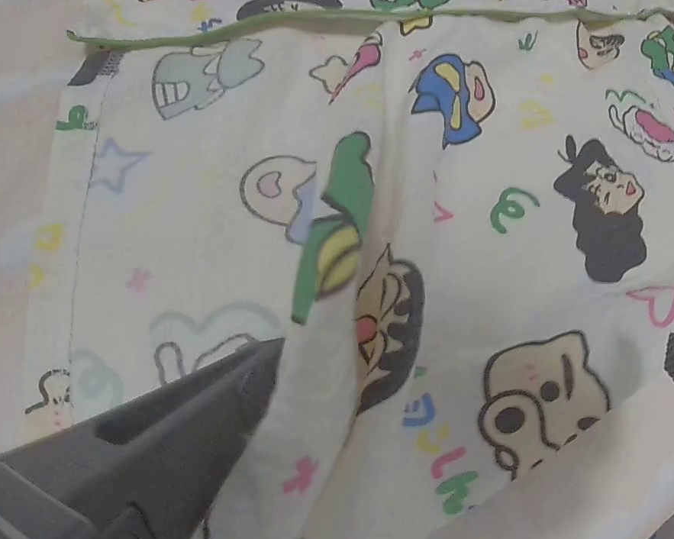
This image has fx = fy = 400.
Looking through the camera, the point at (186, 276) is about 12.0 cm away.
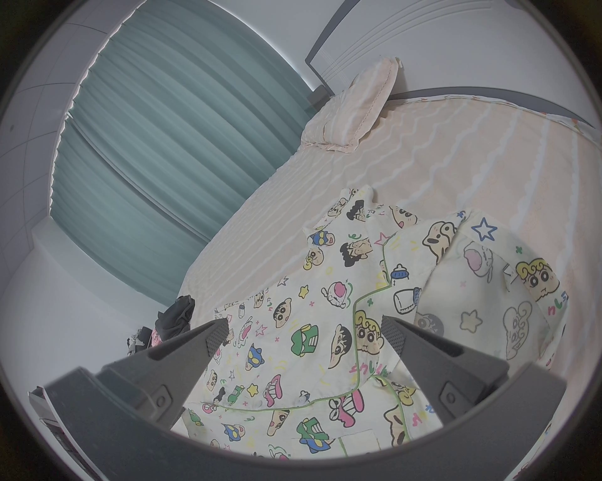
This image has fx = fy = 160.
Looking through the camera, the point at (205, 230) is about 151.9 cm away.
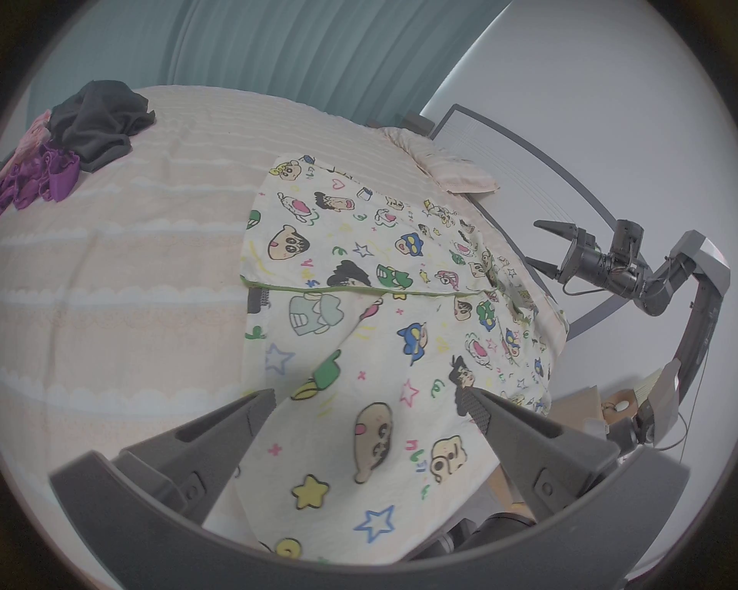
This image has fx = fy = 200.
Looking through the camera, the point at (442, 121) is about 103.2 cm away.
